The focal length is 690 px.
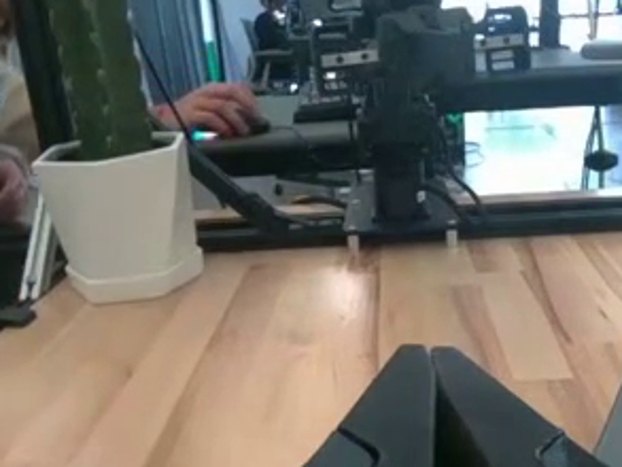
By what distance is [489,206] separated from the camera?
31.55 inches

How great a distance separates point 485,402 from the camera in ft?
0.266

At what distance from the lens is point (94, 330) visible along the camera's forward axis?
0.611m

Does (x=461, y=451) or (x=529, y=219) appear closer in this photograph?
(x=461, y=451)

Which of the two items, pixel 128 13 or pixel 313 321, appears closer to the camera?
pixel 313 321

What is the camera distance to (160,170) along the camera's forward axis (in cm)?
64.5

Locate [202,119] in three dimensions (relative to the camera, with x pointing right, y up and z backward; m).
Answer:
(-0.170, 0.180, -1.126)

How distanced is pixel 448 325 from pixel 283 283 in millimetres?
189

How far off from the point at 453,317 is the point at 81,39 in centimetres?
40.1

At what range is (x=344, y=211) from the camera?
32.92 inches

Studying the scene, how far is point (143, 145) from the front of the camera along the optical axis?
670 mm

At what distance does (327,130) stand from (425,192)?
1.233 ft

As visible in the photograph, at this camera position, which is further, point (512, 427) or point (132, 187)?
point (132, 187)

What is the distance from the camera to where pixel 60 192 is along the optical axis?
63.9 cm

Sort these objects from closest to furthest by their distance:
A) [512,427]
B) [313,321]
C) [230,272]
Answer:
[512,427] → [313,321] → [230,272]

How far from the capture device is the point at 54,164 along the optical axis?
2.058 feet

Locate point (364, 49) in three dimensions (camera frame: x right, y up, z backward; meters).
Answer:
(0.045, 0.152, -0.575)

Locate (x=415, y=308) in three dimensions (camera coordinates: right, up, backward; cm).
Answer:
(9.0, -6.5, -58.5)

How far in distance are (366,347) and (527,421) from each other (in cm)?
45.9

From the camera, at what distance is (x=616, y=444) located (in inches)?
5.52

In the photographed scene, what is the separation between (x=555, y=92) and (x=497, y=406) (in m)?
1.070

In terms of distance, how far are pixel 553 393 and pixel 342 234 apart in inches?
14.42

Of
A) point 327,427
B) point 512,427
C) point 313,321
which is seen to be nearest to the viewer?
point 512,427
